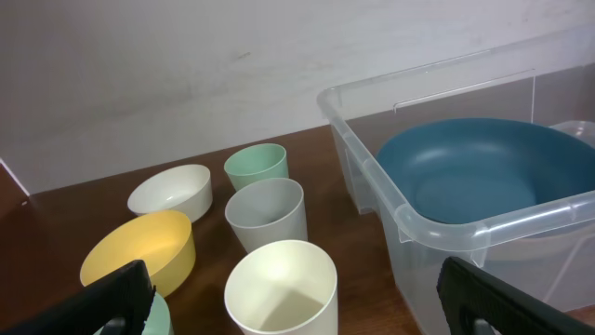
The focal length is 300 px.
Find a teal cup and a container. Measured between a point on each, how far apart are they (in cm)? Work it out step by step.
Teal cup: pixel (257, 163), depth ~ 39.9 cm
Container: pixel (523, 80), depth ~ 39.1 cm
Offset in the image plane ~ 36.6 cm
Depth offset = 39.9 - 39.1 = 0.8 cm
Distance = sqrt(offset in the image plane**2 + depth offset**2) = sqrt(36.6**2 + 0.8**2) = 36.6 cm
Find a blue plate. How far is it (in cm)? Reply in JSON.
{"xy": [474, 168], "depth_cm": 35.9}
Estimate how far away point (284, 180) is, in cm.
31.3
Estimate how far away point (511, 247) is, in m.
0.16
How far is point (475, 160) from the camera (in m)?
0.36
